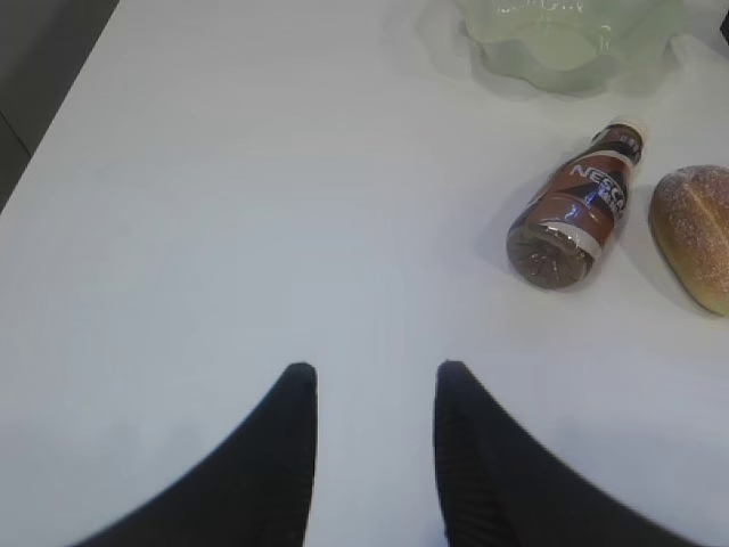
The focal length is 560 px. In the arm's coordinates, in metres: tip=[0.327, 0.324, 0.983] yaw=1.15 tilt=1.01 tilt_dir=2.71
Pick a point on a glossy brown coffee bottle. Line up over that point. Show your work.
Glossy brown coffee bottle: at (575, 205)
Going straight down, the gripper lands: below the picture
Offset right in the picture ≈ 0.136 m
Offset up in the picture ≈ 0.200 m
Picture right, in the arm's axes = (cos(yaw), sin(yaw)) = (cos(1.15), sin(1.15)) = (0.408, 0.913)
Picture up, in the arm's axes = (-sin(yaw), cos(yaw)) = (-0.913, 0.408)
Move = offset right × picture right + offset up × picture up = 0.136 × (0.408, 0.913) + 0.200 × (-0.913, 0.408) = (-0.127, 0.206) m
Target = tip + move = (0.327, 0.324) + (-0.127, 0.206) = (0.200, 0.530) m
Length of the move = √((-0.127)² + 0.206²) = 0.242 m
Already lined up (within 0.02 m)? 0.242 ≥ 0.02, so no
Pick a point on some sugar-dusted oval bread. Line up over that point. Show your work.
Sugar-dusted oval bread: at (697, 234)
Going straight down, the gripper lands: below the picture
Offset right in the picture ≈ 0.213 m
Offset up in the picture ≈ 0.184 m
Picture right, in the arm's axes = (cos(yaw), sin(yaw)) = (cos(1.15), sin(1.15)) = (0.408, 0.913)
Picture up, in the arm's axes = (-sin(yaw), cos(yaw)) = (-0.913, 0.408)
Move = offset right × picture right + offset up × picture up = 0.213 × (0.408, 0.913) + 0.184 × (-0.913, 0.408) = (-0.081, 0.270) m
Target = tip + move = (0.327, 0.324) + (-0.081, 0.270) = (0.246, 0.594) m
Length of the move = √((-0.081)² + 0.270²) = 0.282 m
Already lined up (within 0.02 m)? 0.282 ≥ 0.02, so no
